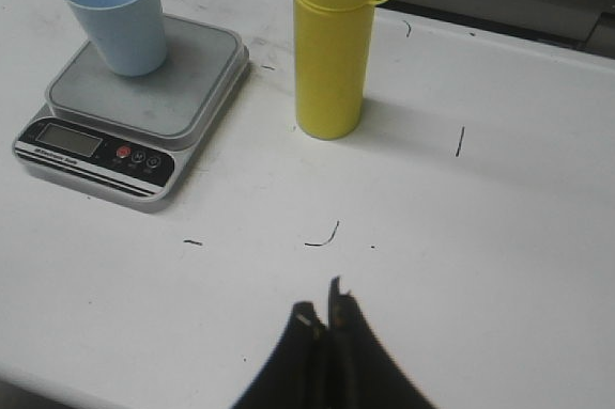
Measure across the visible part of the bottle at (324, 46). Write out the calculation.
True span ≈ 5.9 cm
Edges: (294, 46), (368, 46)
Apparent span = 368 − 294 = 74 px
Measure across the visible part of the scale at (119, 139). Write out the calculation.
True span ≈ 15.0 cm
Edges: (68, 63), (201, 145)
Apparent span = √((201 − 68)² + (145 − 63)²) = 156 px
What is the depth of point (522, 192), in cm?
47.3
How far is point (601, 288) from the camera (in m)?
0.42
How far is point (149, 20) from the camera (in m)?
0.43
